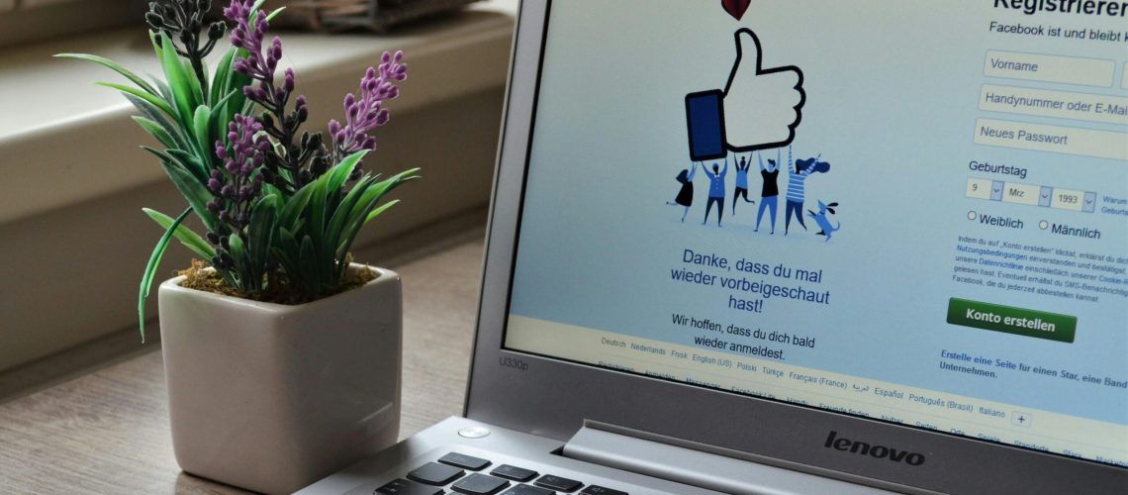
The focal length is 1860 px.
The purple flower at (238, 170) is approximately 1.8 cm in width.
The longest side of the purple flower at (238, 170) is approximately 4.0 cm.
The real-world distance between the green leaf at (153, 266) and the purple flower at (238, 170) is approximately 5.0 cm.
